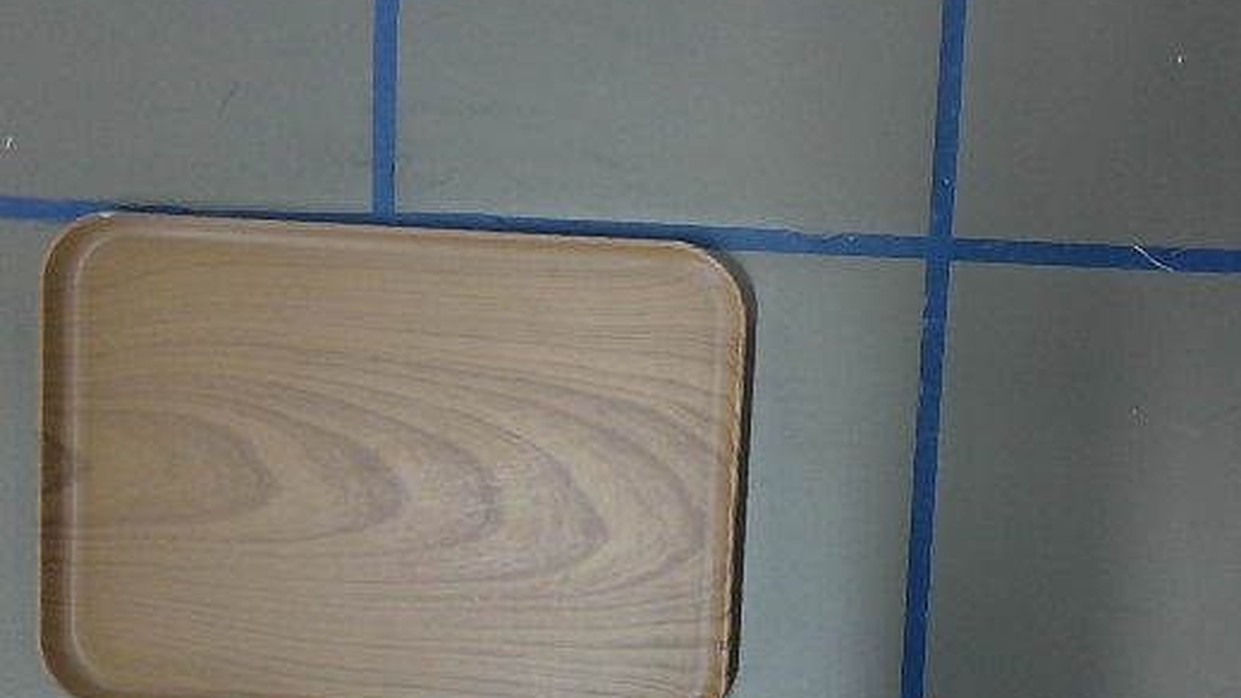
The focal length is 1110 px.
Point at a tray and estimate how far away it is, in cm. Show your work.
Position in the image: (378, 474)
Edge pixels: (40, 461), (735, 499)
Size in pixels = sqrt((735 - 40)^2 + (499 - 461)^2) = 696 px
Real size: about 31.4 cm
Distance from the camera = focal length * real size / size in pixels = 1110 * 31.4 / 696 = 50.1 cm
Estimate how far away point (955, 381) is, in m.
0.485
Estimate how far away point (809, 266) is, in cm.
48.4
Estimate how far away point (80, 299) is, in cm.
49.5
